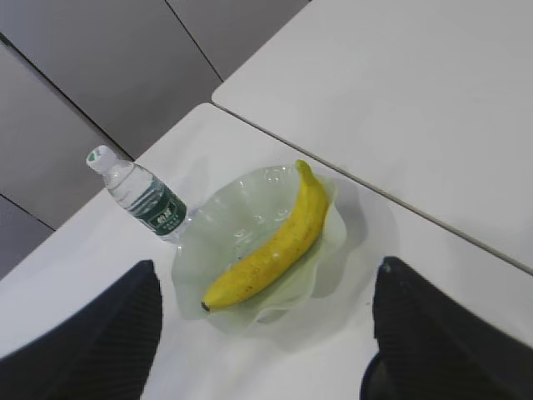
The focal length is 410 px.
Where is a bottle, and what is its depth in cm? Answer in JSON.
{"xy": [137, 191], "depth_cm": 54.4}
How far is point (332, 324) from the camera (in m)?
0.424
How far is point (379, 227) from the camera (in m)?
0.471
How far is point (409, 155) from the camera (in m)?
0.519
